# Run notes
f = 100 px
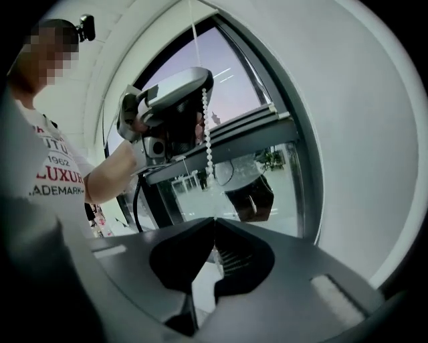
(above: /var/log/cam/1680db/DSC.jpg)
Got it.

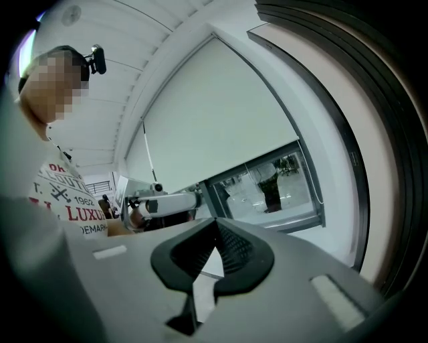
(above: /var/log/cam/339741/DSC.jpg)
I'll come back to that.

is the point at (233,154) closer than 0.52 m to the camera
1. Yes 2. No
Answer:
2. No
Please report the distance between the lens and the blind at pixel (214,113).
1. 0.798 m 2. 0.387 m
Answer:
1. 0.798 m
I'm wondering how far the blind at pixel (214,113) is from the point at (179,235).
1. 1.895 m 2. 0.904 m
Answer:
2. 0.904 m
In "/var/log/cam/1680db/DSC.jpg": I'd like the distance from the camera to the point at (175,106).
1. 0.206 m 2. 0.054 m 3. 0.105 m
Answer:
3. 0.105 m
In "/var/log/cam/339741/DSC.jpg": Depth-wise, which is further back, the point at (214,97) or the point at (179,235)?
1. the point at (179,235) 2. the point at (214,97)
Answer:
2. the point at (214,97)
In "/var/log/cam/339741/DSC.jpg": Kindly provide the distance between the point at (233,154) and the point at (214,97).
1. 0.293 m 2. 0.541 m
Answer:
2. 0.541 m
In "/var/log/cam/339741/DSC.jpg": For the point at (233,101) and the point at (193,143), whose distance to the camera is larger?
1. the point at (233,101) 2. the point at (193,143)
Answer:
2. the point at (193,143)
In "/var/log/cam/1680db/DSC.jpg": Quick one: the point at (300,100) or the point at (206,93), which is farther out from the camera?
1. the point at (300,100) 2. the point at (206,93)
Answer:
1. the point at (300,100)
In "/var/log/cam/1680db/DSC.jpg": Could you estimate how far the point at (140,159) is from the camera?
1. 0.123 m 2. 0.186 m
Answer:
1. 0.123 m
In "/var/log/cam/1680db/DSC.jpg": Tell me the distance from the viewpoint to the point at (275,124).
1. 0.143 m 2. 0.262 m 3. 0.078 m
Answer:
2. 0.262 m
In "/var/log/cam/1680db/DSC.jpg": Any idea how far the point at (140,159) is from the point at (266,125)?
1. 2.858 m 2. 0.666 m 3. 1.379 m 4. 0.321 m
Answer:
4. 0.321 m
